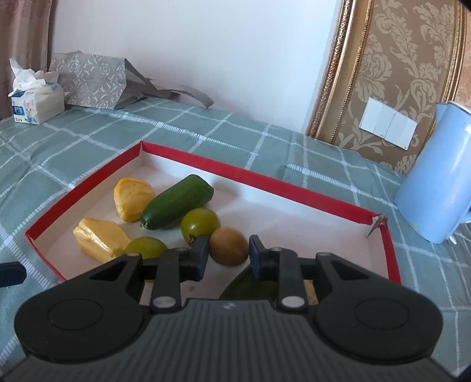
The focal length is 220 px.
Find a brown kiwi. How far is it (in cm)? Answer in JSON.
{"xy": [228, 244], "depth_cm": 13.1}
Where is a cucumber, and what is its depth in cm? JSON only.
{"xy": [167, 208], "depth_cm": 18.6}
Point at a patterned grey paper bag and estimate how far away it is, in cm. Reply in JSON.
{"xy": [92, 80], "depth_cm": 39.2}
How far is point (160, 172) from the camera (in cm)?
26.7
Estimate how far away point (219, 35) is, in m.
0.550
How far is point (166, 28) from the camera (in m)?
0.565
